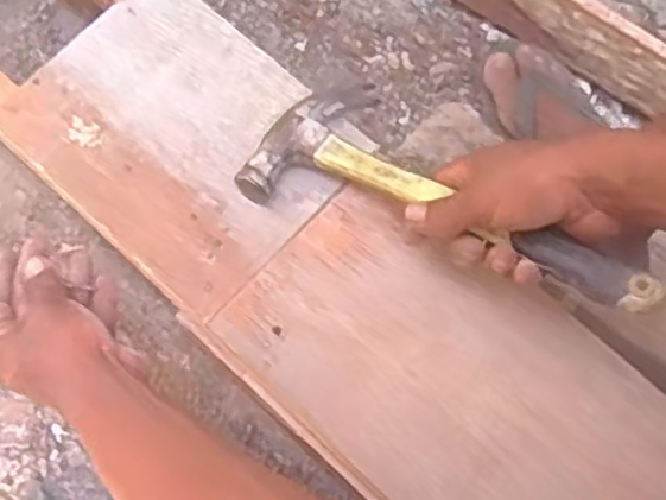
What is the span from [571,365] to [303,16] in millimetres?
428

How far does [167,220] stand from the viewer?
0.582 metres

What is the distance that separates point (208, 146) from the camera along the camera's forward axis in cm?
59.9

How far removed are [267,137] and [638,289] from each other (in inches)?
10.46

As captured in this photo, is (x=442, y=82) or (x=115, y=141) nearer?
(x=115, y=141)

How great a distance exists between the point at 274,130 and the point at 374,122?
0.213 metres

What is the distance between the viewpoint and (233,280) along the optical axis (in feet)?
1.869

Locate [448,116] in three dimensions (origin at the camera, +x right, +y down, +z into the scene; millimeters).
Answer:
(106, -122, 761)

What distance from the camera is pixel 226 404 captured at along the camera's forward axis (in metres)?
0.662

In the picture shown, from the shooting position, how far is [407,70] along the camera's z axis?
78.7 cm

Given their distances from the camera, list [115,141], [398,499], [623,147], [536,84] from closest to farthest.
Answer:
[623,147] → [398,499] → [115,141] → [536,84]

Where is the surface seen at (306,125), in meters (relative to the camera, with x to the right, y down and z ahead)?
(-0.018, -0.088, 0.579)

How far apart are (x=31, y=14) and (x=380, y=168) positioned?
0.417 meters

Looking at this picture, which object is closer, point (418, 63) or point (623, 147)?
point (623, 147)

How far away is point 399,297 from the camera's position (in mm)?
571

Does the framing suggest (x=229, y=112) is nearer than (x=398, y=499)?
No

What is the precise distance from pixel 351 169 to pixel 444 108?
24.1cm

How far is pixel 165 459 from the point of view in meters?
0.396

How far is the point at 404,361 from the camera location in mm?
558

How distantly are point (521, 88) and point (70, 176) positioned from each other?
0.401 m

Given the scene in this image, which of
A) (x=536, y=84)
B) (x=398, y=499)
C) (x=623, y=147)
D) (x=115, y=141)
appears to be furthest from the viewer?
(x=536, y=84)

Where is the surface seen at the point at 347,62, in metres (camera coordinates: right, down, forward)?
(0.014, -0.181, 0.793)

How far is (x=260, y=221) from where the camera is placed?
58.5cm
